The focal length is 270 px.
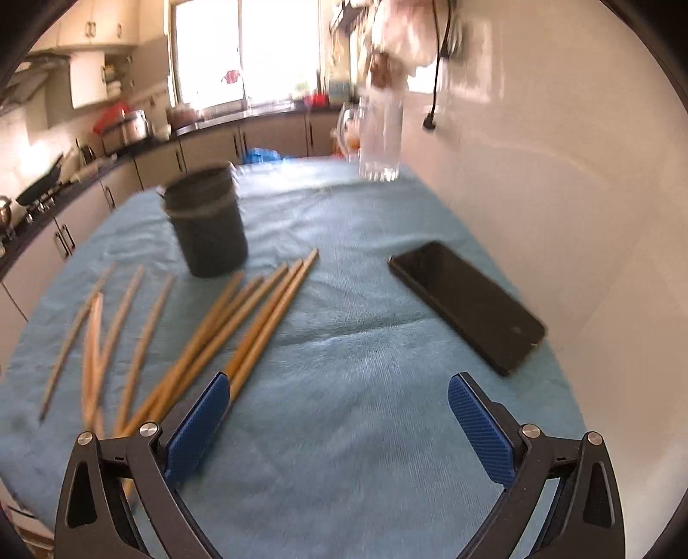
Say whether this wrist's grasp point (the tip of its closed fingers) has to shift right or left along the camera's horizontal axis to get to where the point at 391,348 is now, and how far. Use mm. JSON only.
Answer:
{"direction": "right", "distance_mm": 38}

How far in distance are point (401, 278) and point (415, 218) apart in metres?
0.136

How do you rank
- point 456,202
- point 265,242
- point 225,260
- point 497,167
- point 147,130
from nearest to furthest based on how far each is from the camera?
point 225,260 → point 265,242 → point 497,167 → point 456,202 → point 147,130

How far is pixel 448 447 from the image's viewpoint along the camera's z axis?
13.6 centimetres

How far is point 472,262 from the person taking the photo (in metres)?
0.267

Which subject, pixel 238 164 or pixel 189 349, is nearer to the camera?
pixel 189 349

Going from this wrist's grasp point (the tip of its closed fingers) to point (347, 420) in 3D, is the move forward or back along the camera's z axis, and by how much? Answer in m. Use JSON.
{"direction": "forward", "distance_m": 0.025}

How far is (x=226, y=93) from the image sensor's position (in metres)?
1.421

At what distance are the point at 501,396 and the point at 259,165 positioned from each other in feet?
2.017

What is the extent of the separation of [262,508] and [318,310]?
6.25 inches

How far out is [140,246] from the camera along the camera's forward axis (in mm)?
314

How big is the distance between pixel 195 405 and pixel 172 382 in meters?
0.109

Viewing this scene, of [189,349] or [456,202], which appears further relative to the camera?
[456,202]

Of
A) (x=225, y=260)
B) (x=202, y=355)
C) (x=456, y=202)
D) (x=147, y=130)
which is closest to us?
(x=202, y=355)

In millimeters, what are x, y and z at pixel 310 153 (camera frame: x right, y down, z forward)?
(-158, -803, 1319)

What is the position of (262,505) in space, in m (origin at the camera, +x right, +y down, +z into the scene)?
(-0.044, 0.119, 0.112)

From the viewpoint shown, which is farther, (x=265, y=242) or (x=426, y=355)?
(x=265, y=242)

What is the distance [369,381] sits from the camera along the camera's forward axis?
0.174 metres

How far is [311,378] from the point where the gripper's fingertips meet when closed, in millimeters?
55

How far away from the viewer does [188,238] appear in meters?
0.221

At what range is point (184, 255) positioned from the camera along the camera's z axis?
242 millimetres

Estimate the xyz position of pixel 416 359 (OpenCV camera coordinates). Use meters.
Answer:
(0.057, 0.046, 0.185)

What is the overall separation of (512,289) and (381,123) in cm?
35.1

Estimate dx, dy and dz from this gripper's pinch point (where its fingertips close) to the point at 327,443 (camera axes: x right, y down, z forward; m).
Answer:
(-0.008, 0.052, 0.014)

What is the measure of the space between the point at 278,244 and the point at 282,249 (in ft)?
0.042

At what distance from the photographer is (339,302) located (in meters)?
0.229

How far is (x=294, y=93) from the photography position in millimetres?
1472
